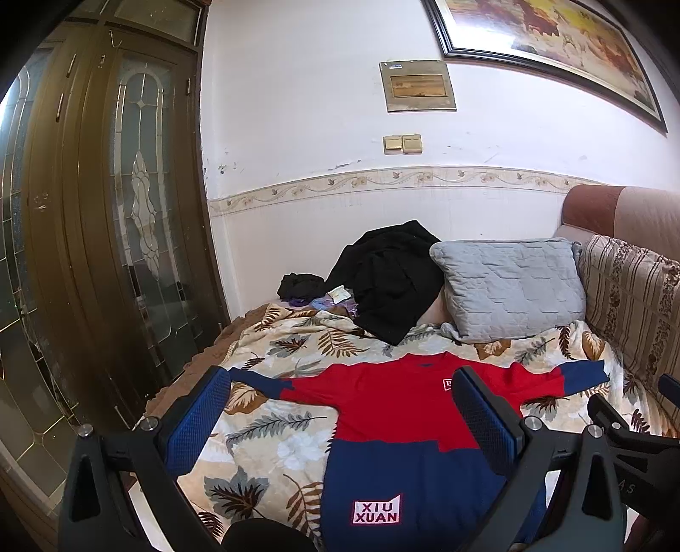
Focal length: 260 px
Quick one: depth of the leaf-print blanket located at x=272, y=429? -> Looks like 478 mm.
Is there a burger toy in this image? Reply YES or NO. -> NO
